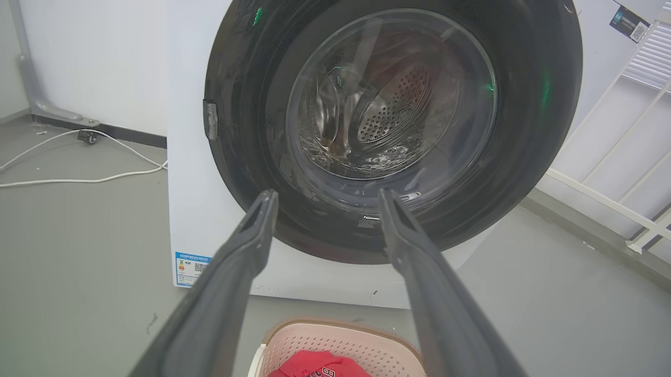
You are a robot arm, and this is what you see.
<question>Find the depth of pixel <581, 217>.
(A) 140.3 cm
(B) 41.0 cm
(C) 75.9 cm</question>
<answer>(A) 140.3 cm</answer>
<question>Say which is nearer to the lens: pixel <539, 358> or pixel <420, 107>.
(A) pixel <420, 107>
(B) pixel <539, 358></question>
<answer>(A) pixel <420, 107></answer>
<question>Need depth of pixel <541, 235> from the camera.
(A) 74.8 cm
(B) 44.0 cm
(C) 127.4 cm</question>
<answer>(C) 127.4 cm</answer>
